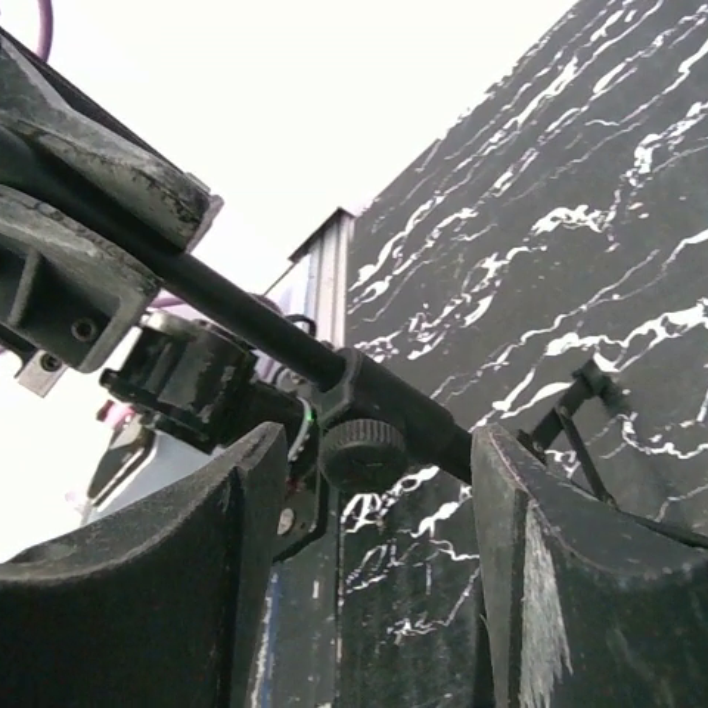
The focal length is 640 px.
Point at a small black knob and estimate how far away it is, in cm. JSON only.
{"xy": [363, 456], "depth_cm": 15.7}
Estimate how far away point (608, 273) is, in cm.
35.1
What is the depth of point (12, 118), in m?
0.133
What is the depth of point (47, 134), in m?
0.126
